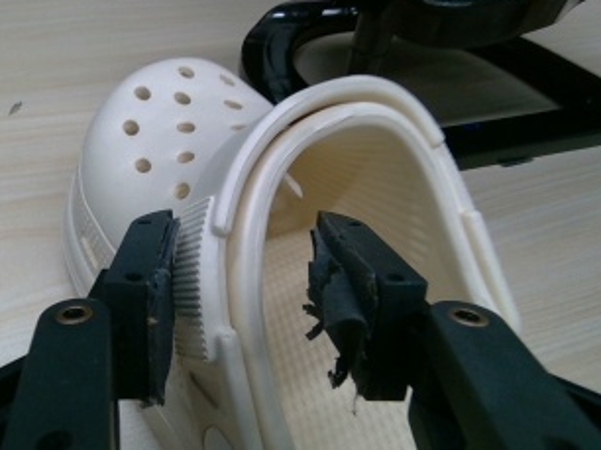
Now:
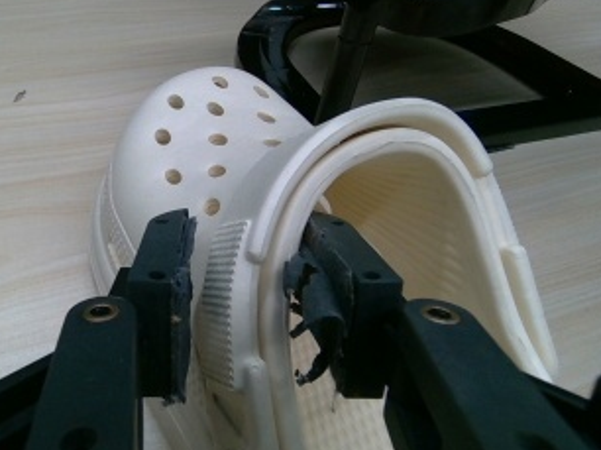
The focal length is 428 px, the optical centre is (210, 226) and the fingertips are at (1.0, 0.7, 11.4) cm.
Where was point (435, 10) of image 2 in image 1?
[452, 21]
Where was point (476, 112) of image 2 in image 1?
[491, 123]
